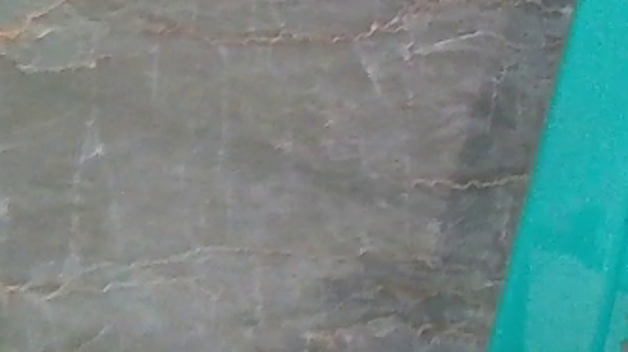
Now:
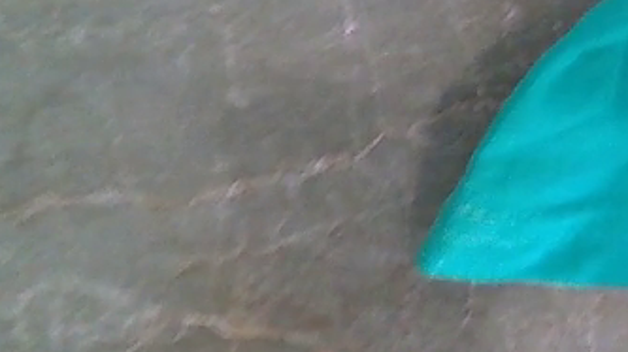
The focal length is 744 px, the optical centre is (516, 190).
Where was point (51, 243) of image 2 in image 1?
out of view
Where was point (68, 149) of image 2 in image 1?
out of view
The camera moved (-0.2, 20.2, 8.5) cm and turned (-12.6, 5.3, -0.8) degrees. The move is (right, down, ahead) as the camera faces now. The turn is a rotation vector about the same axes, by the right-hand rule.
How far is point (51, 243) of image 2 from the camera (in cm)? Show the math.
Match in image 1: out of view, so can't triangulate
Depth by eye: about 12.9 cm
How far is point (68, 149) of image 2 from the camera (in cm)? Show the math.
Match in image 1: out of view, so can't triangulate
Depth by eye: about 12.8 cm
